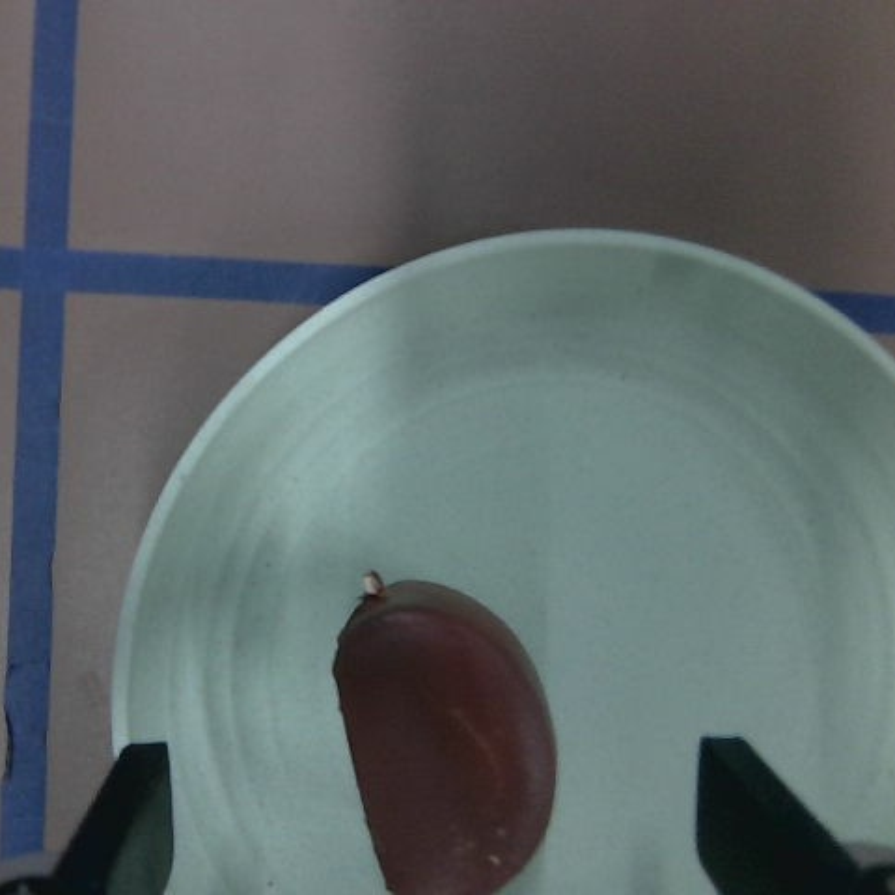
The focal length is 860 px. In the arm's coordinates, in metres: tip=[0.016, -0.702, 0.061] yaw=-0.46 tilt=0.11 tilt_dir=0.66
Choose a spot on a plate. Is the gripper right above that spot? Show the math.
Plate: at (619, 437)
Spot straight below the gripper: (424, 751)
Error right in the picture ≈ 0.052 m
Error up in the picture ≈ 0.060 m
Picture right, in the arm's axes = (cos(yaw), sin(yaw)) = (cos(-0.46), sin(-0.46)) = (0.896, -0.444)
Picture up, in the arm's axes = (-sin(yaw), cos(yaw)) = (0.444, 0.896)
Move = error right · picture right + error up · picture up = 0.052 · (0.896, -0.444) + 0.060 · (0.444, 0.896) = (0.073, 0.031) m
Target = tip + move = (0.016, -0.702) + (0.073, 0.031) = (0.089, -0.671) m
Length of the move = √(0.073² + 0.031²) = 0.079 m
Lined up (within 0.02 m)? 0.079 ≥ 0.02, so no
